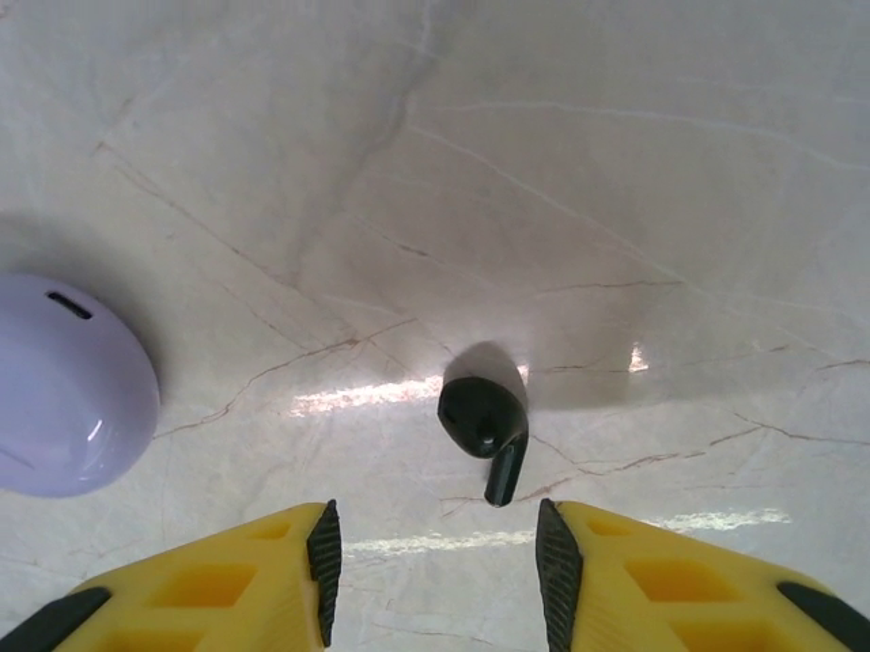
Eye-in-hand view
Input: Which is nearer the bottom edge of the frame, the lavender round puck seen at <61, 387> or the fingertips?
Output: The fingertips are closer to the bottom edge than the lavender round puck seen at <61, 387>.
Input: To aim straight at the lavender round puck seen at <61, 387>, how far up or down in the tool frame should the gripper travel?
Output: Around 1.9 cm up, I think.
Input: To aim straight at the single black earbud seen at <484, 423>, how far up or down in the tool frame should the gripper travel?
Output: Around 1.2 cm up, I think.
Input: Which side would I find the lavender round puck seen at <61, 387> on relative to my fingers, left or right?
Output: Going by the photo, left.
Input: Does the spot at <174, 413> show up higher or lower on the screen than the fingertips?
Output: In the photo, the spot at <174, 413> appears higher than the fingertips.
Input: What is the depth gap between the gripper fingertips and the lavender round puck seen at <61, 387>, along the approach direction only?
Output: The lavender round puck seen at <61, 387>: 1.6 cm.
